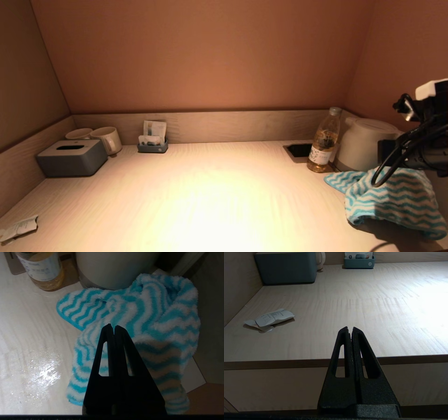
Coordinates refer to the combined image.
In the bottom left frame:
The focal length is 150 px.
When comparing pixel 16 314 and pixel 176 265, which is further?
pixel 16 314

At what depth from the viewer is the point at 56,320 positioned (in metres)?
0.294

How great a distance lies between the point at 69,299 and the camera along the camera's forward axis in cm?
28.8

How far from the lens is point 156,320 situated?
0.554ft

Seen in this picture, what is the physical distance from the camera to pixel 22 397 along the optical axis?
0.253m

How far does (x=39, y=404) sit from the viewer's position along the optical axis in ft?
0.834

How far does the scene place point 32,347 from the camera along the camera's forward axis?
0.903 feet

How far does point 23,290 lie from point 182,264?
0.294 metres

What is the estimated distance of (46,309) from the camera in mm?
297

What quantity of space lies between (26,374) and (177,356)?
0.827ft

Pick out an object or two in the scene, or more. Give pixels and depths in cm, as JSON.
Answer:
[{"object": "cloth", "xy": [139, 322], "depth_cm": 17.0}]

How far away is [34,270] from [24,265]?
0.018 m

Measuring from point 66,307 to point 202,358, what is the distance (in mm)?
276

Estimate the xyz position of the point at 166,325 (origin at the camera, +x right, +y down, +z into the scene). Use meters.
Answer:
(0.054, -0.011, 0.152)

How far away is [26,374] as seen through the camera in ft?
0.862

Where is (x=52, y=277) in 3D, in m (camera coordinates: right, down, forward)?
(-0.109, -0.108, 0.268)

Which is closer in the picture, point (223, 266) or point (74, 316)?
point (223, 266)
